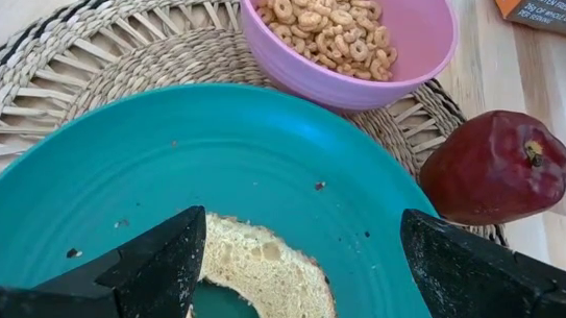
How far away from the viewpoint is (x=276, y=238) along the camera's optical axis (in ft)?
0.595

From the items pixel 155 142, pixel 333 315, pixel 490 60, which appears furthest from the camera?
pixel 490 60

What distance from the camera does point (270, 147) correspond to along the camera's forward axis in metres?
0.223

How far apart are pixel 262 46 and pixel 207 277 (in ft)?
0.436

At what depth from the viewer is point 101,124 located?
18.3cm

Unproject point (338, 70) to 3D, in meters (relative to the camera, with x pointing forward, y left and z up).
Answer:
(0.249, -0.040, 0.064)

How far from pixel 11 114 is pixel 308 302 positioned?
21.5cm

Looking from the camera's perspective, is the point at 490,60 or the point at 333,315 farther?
the point at 490,60

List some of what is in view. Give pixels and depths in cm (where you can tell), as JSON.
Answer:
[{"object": "bread ring", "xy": [270, 289]}, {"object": "dark-red fruit", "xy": [494, 168], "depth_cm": 18.3}]

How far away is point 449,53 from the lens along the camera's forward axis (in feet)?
0.707

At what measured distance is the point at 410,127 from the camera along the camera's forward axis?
0.279 m

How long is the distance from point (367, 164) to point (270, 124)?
66mm

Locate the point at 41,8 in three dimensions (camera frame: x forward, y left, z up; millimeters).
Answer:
(257, 188, 117)

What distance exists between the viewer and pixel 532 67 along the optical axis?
1.181 feet

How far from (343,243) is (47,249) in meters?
0.163

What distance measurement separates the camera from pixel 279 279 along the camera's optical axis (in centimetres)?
16.8

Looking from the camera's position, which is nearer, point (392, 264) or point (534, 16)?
point (392, 264)

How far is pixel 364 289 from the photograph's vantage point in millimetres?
198
